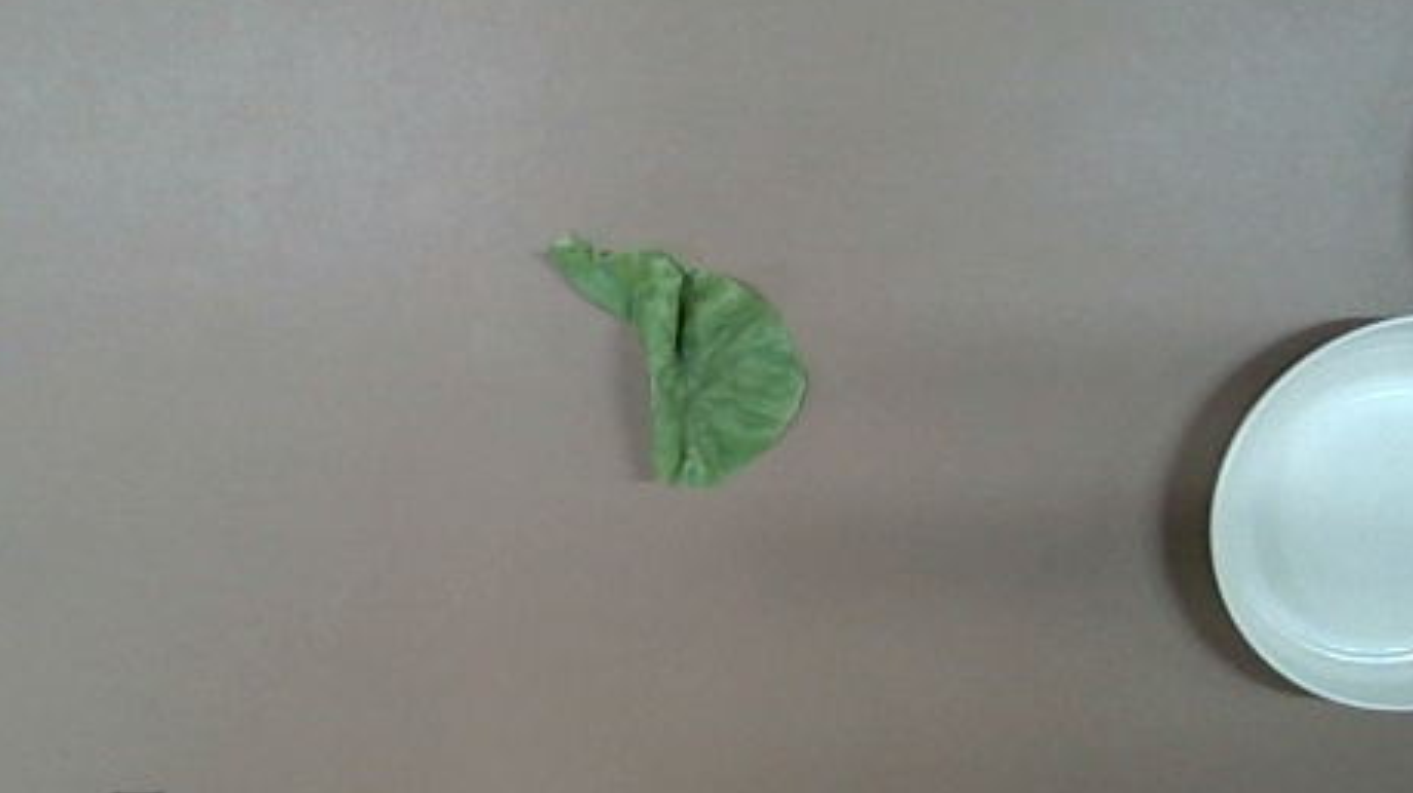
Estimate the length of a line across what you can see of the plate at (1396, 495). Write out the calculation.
Actual size ~ 19.5 cm
Opposite edges: (1392, 322), (1392, 708)
Apparent size = 708 - 322 = 386 px
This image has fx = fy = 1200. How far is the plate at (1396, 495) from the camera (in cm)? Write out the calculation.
Depth = focal length * actual size / apparent size = 1200 * 19.5 / 386 = 60.6 cm
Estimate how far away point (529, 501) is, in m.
0.62
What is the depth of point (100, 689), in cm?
65.1
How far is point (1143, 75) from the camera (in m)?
0.57
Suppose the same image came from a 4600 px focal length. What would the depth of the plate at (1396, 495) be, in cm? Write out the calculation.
Depth = focal length * actual size / apparent size = 4600 * 19.5 / 386 = 232.4 cm
